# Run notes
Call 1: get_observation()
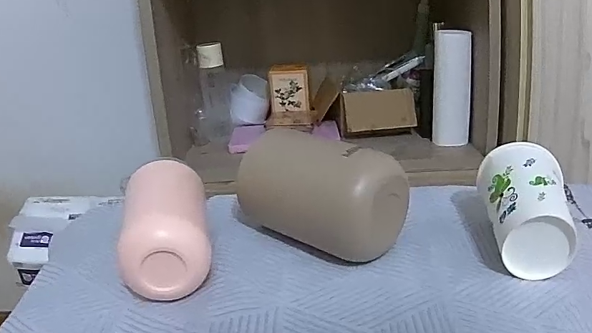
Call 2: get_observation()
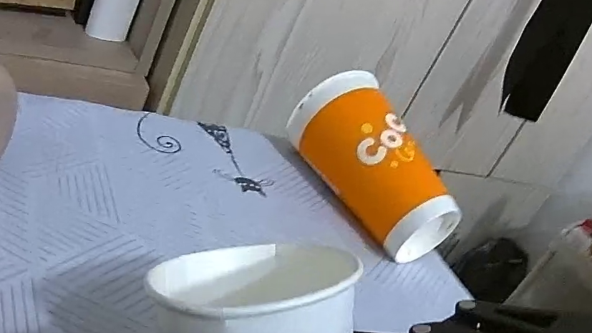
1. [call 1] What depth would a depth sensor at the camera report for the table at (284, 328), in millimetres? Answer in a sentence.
The table at (284, 328) sits about 303 millimetres away.
